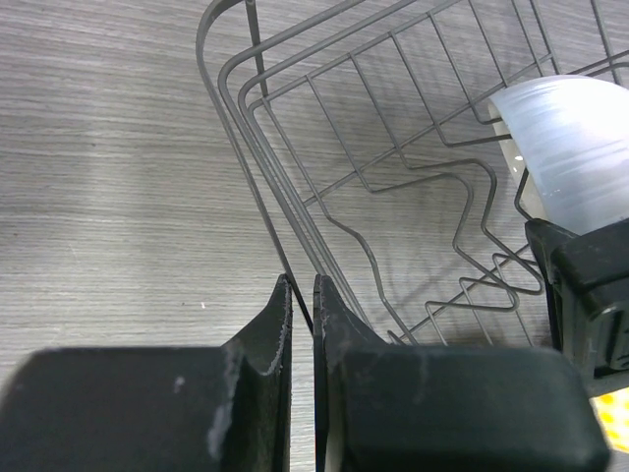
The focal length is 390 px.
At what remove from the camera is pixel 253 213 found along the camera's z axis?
0.245 metres

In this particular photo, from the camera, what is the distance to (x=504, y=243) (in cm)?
29.4

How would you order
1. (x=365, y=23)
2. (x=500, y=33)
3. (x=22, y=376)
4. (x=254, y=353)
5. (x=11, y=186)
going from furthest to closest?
(x=500, y=33), (x=365, y=23), (x=11, y=186), (x=254, y=353), (x=22, y=376)

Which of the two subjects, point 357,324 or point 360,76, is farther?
point 360,76

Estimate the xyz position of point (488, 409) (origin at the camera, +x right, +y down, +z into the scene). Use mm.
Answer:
(14, 14, 31)

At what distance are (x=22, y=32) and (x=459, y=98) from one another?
10.57 inches

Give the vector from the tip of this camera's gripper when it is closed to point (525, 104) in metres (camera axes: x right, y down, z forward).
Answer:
(0.096, -0.077, 0.020)

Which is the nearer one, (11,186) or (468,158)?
(11,186)

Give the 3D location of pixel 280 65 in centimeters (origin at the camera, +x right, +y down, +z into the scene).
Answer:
(-2.2, -10.7, 23.8)

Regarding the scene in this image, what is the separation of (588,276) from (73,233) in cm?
24.7

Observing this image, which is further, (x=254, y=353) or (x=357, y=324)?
(x=357, y=324)

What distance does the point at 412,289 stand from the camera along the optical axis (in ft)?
0.912

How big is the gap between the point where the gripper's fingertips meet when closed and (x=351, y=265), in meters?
0.118

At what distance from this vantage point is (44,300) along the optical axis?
219 mm

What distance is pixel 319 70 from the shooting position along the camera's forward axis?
0.245 m

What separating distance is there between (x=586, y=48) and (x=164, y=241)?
0.342 metres

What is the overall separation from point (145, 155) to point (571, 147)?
8.52 inches

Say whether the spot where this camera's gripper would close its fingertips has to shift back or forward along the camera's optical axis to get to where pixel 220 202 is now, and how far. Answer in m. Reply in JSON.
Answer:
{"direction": "forward", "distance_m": 0.090}

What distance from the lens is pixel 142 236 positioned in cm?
22.9

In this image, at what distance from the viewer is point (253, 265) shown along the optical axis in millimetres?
248

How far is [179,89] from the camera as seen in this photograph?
0.744 ft

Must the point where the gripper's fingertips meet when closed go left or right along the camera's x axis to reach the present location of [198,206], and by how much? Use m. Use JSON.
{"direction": "left", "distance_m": 0.068}

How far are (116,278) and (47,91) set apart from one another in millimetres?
110

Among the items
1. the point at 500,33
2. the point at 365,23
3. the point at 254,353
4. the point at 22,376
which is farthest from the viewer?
the point at 500,33

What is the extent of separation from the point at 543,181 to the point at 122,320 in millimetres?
235

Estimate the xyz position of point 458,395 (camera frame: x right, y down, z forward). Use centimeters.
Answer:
(1.2, 1.3, 3.2)

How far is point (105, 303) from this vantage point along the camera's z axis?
0.228 m
